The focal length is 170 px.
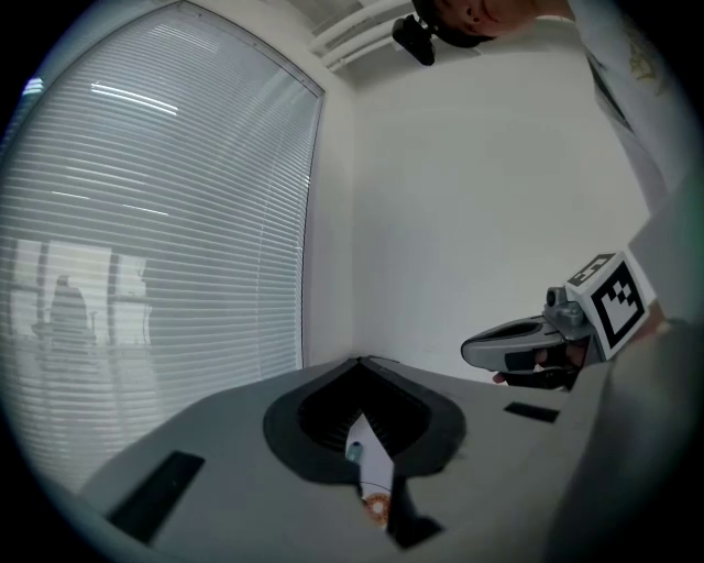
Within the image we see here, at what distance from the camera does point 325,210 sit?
0.686 metres

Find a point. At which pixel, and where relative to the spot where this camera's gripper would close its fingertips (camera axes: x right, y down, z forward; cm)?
[359, 364], offset (-0.5, 0.0, -1.2)

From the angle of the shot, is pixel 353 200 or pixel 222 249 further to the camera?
pixel 353 200

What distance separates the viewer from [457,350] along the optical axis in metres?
0.521

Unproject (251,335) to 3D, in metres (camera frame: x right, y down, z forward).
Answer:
(-0.306, 0.168, 0.437)

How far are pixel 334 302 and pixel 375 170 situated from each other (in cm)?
71.4

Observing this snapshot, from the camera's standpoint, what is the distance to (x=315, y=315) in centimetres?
61.1

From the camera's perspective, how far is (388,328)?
2.247ft

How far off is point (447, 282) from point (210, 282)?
748mm

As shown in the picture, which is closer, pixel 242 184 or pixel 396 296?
pixel 242 184

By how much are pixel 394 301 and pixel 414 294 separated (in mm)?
90

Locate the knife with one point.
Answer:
(354, 451)

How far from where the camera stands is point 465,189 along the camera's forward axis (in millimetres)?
539

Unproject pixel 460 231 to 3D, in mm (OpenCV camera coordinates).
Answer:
(400, -183, 549)

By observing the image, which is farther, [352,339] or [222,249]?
[352,339]

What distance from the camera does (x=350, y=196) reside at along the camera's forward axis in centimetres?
84.0

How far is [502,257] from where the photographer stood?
46.2 centimetres

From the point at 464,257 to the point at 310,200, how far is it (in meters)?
0.634

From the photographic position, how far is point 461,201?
0.549 metres
